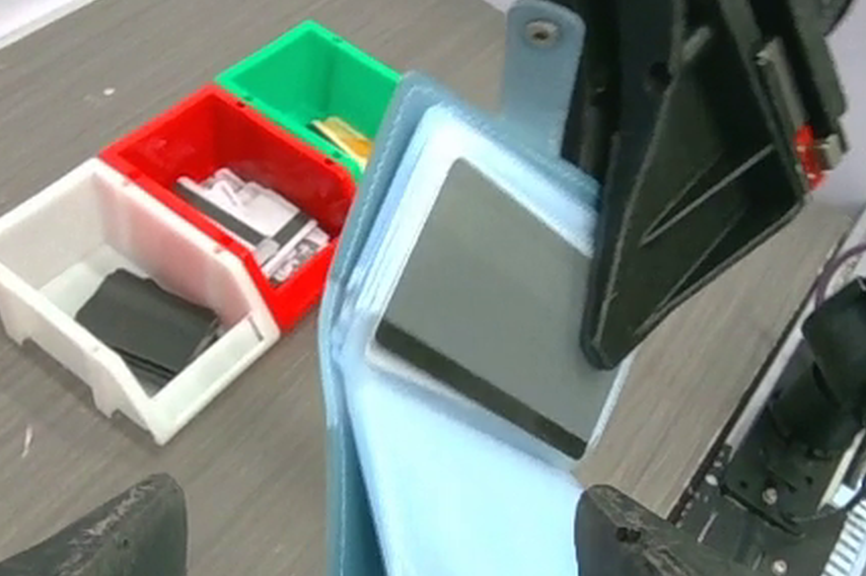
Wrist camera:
How far must the end effector move forward until its tips are level with the exposed dark grey card located at (485, 305)?
=> around 0.086 meters
Figure out whether the exposed dark grey card located at (485, 305) lies left or right of the hand.
=> right
